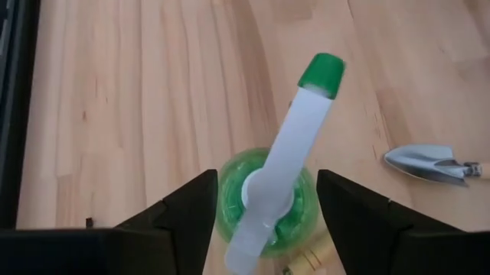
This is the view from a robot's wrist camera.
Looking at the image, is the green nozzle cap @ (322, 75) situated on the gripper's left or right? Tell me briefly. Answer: To reach the green nozzle cap @ (322, 75), the hand has to go right.
